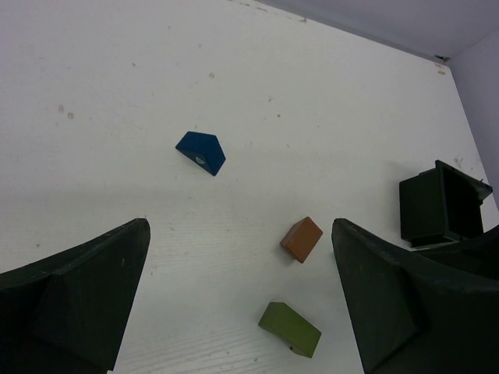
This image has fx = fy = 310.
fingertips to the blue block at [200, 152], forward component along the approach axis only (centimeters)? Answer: Measured along the approach axis, the fingertips are short of the blue block at [200, 152] by 17.6 centimeters.
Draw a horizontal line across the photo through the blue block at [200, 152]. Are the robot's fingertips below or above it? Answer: The robot's fingertips appear below the blue block at [200, 152] in the photo.
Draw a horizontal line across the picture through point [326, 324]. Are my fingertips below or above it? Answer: The fingertips appear above point [326, 324] in the picture.
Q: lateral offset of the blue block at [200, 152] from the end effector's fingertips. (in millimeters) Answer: The off-center distance of the blue block at [200, 152] from the gripper centerline is 50 millimeters left.
